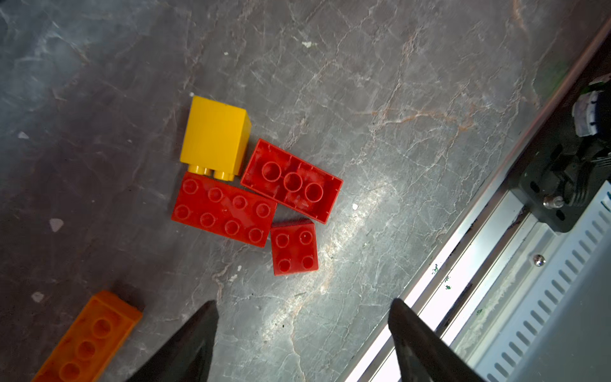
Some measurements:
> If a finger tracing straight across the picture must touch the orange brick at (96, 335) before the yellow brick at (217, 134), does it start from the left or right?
Left.
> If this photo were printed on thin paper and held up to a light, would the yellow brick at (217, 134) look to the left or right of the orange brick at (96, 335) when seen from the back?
Left.
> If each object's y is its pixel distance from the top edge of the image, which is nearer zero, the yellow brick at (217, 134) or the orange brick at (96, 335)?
The yellow brick.
